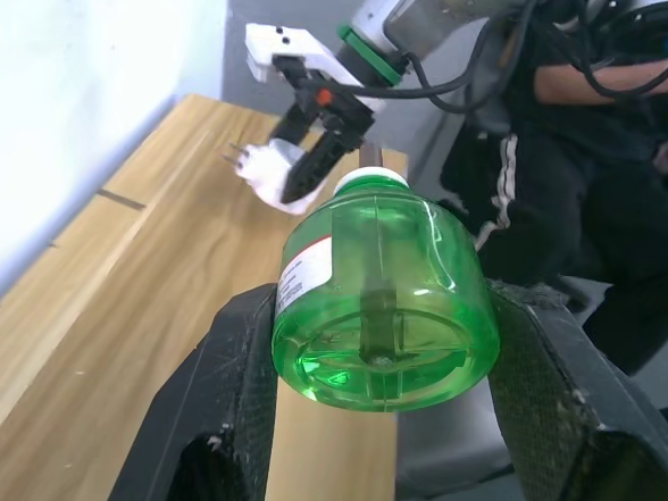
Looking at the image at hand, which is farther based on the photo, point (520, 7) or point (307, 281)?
point (520, 7)

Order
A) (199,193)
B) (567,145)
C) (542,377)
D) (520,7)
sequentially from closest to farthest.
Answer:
1. (542,377)
2. (520,7)
3. (199,193)
4. (567,145)

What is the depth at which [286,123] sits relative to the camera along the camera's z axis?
363mm

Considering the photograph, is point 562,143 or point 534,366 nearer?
point 534,366

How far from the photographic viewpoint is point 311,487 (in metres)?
0.277

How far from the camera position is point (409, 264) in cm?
7.9

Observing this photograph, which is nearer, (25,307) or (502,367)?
(502,367)

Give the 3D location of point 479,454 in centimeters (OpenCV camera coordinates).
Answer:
(11.9, 16.7, 35.9)

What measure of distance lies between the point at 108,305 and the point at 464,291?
318 millimetres

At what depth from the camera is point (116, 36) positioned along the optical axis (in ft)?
1.222

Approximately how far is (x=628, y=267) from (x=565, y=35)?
83.1cm

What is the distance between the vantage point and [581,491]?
0.198 ft

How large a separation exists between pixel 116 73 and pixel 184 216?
13.3 centimetres

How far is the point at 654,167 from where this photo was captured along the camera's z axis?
37.15 inches

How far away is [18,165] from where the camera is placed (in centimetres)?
29.4

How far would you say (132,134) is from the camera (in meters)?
0.437

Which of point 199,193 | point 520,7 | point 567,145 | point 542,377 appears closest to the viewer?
point 542,377

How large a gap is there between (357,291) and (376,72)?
28.3 centimetres

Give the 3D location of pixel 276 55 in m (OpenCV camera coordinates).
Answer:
(-0.039, -0.131, 0.301)

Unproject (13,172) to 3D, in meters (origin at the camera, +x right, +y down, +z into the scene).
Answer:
(-0.208, -0.051, 0.291)

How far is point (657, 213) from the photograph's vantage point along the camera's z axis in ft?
3.032

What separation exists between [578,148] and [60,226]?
0.952 metres

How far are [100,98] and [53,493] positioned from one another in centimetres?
29.0
